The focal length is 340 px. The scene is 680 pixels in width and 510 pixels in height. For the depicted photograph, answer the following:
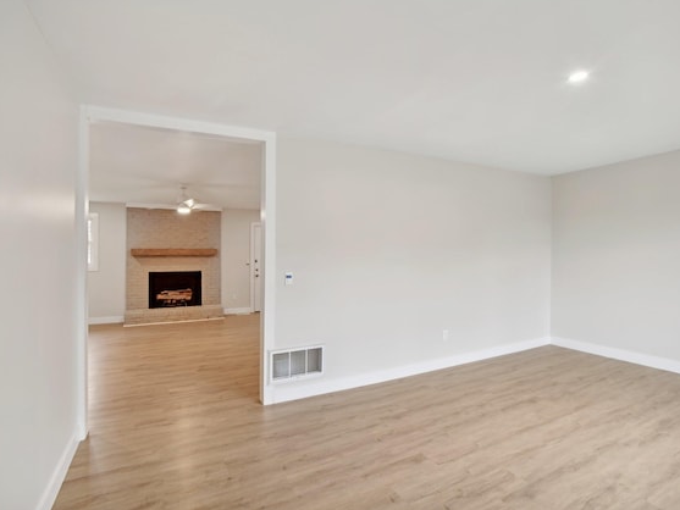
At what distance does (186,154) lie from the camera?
3.70 metres

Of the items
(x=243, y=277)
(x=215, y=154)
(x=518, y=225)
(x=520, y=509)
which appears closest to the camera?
(x=520, y=509)

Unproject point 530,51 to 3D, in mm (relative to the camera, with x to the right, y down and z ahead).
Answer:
(1054, -1130, 1924)

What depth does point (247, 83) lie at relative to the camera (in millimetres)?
2216

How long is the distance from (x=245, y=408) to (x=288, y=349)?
0.63m

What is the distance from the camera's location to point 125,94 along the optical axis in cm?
232

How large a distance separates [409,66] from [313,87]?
0.65 meters

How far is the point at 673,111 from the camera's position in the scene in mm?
2830

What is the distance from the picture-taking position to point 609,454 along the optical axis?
96.0 inches

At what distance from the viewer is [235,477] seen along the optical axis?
2087mm

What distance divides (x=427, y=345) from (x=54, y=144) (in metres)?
3.84

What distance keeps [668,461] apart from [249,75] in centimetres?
377

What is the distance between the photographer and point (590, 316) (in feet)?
15.7

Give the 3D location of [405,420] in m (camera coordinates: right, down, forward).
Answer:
(0.55, 1.39, 2.85)

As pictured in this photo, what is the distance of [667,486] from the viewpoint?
2127mm

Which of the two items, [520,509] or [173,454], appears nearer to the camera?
[520,509]

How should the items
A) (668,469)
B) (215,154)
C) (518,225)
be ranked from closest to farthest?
(668,469)
(215,154)
(518,225)

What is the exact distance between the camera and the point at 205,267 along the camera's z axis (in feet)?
25.3

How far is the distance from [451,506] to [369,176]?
2.85 metres

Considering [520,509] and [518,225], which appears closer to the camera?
[520,509]

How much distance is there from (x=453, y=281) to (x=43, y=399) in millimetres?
3894

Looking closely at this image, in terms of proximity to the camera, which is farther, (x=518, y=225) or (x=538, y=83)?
(x=518, y=225)

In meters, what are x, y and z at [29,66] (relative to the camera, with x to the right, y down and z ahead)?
(-1.46, -0.89, 1.52)
